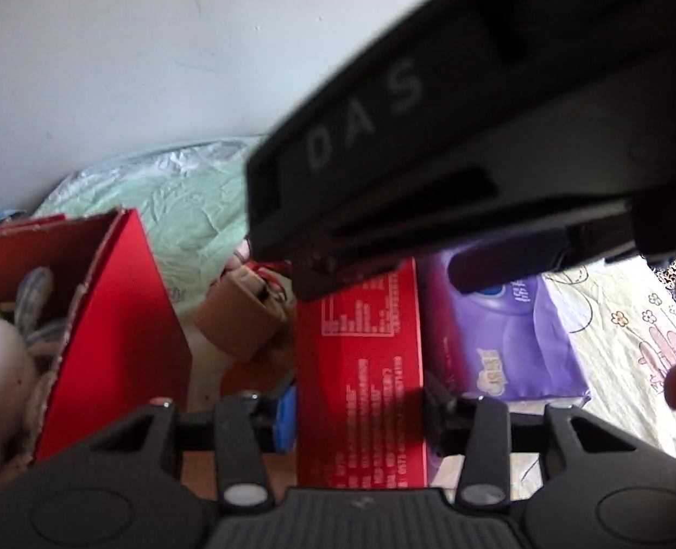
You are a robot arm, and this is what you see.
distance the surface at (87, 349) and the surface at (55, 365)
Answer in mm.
Roughly 20 mm
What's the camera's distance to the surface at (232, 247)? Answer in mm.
Roughly 362 mm
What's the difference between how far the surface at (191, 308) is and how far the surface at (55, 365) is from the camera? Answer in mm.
Roughly 190 mm
